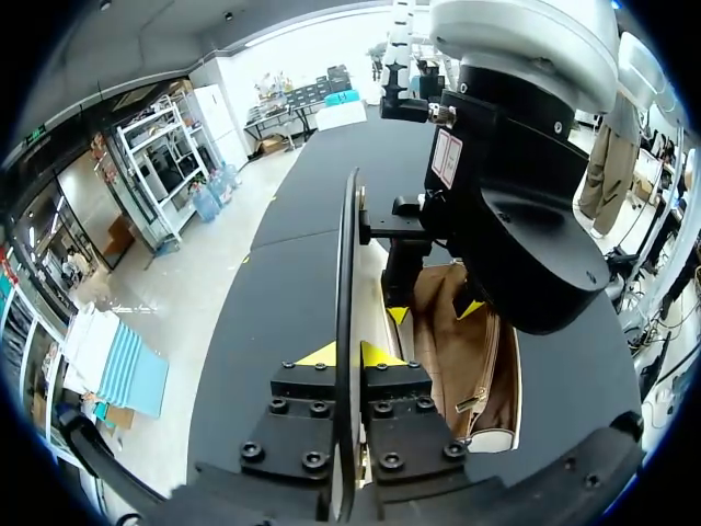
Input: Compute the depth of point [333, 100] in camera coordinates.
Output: ~1.771 meters
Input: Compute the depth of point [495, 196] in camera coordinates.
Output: ~0.074 meters
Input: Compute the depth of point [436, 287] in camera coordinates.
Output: ~0.247 meters
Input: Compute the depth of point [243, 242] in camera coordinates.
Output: ~2.105 meters
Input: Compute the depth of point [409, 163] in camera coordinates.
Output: ~0.636 meters
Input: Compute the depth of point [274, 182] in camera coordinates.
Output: ~3.051 meters
